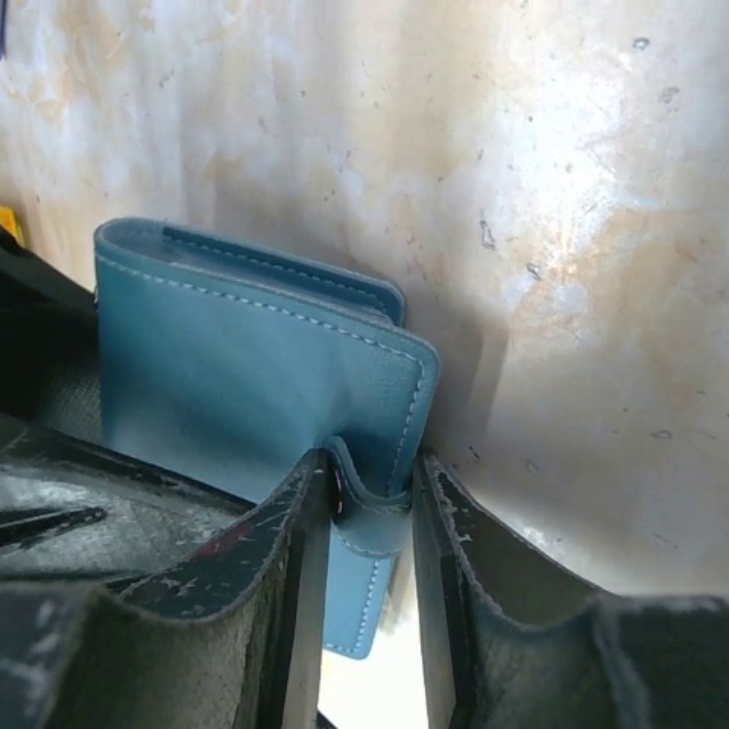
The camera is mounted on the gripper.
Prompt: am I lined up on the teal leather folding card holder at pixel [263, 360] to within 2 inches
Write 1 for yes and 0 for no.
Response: 1

